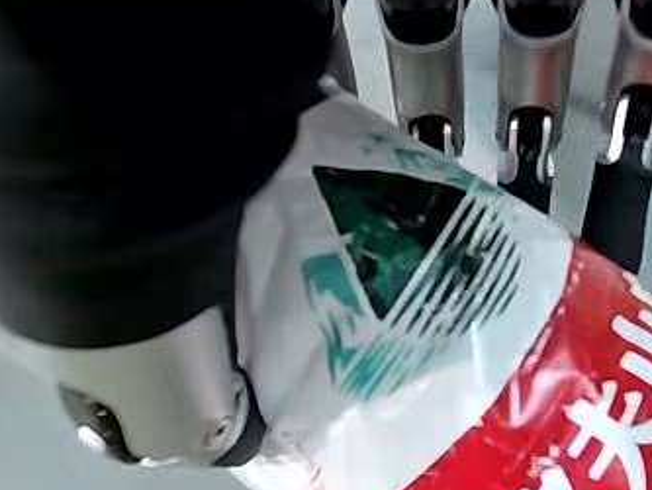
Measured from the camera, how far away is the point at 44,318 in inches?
2.68

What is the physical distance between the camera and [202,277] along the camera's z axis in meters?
0.075

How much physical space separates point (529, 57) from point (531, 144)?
2.0cm

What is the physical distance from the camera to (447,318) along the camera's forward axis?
0.296ft

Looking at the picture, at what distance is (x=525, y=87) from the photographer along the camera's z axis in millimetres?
148

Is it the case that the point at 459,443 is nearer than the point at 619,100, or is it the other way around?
the point at 459,443

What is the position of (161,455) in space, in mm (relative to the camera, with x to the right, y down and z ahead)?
(-25, 32, 97)

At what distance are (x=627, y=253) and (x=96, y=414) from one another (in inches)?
4.45

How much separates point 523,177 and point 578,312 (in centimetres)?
6.5

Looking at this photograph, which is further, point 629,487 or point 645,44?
point 645,44

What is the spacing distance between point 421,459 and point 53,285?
0.180 ft

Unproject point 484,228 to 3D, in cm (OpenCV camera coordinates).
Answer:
(2.5, -0.3, 9.6)

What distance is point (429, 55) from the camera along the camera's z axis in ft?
0.529

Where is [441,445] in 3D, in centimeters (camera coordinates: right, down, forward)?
(1.7, 3.0, 8.8)

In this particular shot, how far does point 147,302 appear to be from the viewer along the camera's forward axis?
7.2 cm

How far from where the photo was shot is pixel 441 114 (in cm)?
16.8

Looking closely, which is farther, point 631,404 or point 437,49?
point 437,49

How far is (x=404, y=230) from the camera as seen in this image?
9.3 centimetres

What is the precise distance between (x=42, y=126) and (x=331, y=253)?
0.048 m

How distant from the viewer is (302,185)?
0.097 m
